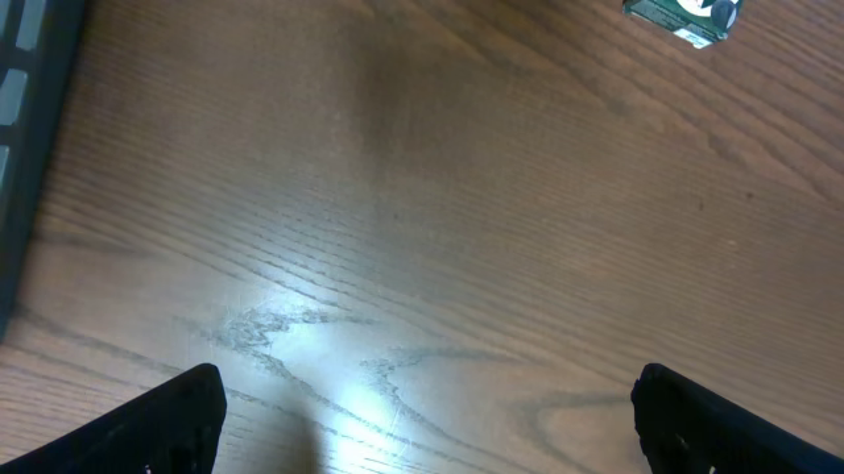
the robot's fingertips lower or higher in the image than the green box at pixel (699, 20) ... lower
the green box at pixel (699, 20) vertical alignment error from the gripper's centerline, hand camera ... up by 7.8 centimeters
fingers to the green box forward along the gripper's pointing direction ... 22.0 centimeters
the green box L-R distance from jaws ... right by 16.7 centimeters
